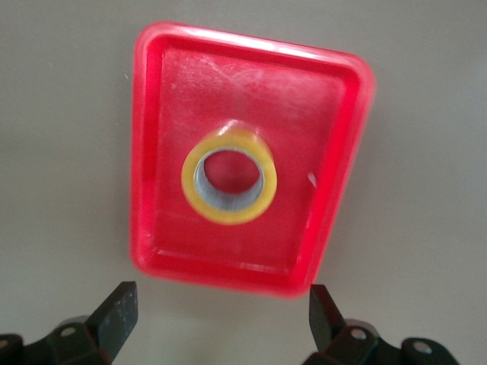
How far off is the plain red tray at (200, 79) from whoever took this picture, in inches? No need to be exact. approximately 14 in
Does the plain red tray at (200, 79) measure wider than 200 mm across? yes
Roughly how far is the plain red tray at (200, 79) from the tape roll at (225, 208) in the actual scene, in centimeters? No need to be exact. approximately 16 cm
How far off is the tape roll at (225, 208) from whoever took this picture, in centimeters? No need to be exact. approximately 37 cm
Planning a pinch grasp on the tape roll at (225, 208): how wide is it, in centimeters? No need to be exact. approximately 11 cm
